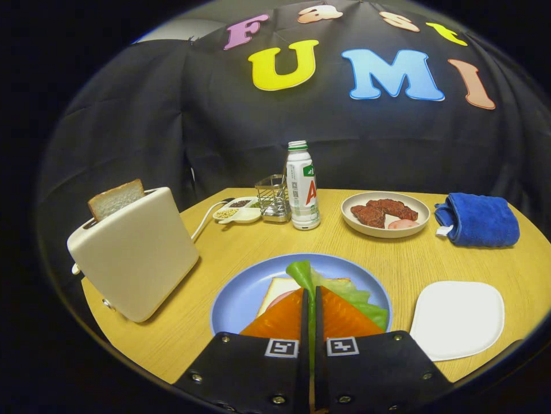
**Can you tell me whether the blue plate at pixel [236, 299] or the counter at pixel [213, 247] is closer to the camera? Format: JSON**
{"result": "blue plate"}

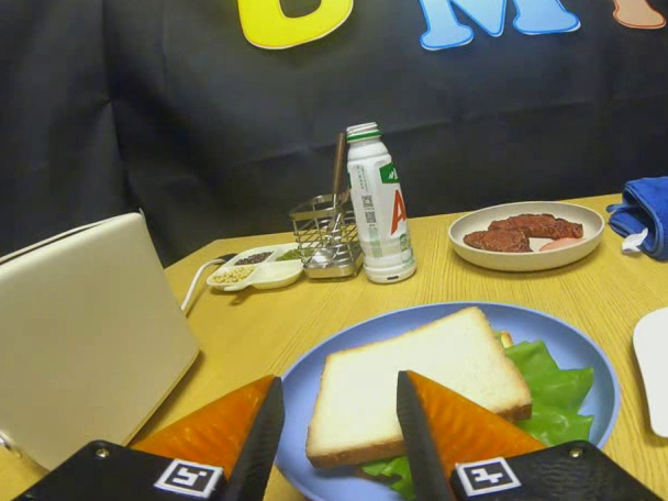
**Can you tell me whether the white bottle at pixel [380, 206] or the cream toaster at pixel [62, 337] is closer to the camera? Format: JSON**
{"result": "cream toaster"}

